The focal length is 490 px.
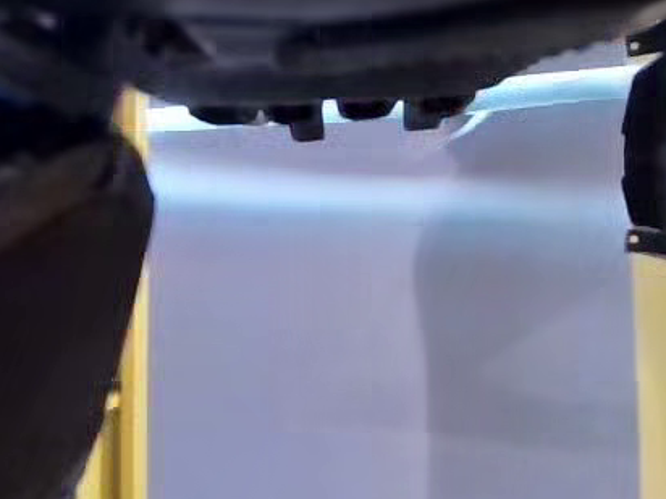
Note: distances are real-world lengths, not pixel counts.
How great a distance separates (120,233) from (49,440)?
28mm

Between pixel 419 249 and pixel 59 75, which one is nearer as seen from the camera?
pixel 59 75

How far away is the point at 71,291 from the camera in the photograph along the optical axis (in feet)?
0.192

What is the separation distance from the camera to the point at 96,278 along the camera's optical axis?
0.062 m

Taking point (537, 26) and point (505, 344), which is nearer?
point (537, 26)

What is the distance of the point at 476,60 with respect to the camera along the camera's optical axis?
6.6 cm

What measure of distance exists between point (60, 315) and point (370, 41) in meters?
0.051

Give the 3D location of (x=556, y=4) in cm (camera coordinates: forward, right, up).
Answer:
(5.5, 2.5, 2.7)

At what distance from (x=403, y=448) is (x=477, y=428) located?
0.117m

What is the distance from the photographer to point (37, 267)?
0.170 ft

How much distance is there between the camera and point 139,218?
0.231 feet

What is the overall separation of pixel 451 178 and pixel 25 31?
778mm

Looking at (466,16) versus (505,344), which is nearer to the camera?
(466,16)

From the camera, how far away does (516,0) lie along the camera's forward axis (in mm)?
54

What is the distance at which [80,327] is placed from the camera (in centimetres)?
6.2

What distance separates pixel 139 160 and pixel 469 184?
0.766 m

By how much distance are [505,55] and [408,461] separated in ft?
2.687

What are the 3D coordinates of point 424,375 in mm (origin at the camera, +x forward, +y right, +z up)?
(798, 138, -196)

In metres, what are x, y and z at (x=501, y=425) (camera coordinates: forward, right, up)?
(0.797, 0.252, -0.265)

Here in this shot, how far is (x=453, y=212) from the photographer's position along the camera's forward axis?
2.596 ft

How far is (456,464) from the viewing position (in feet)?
2.621
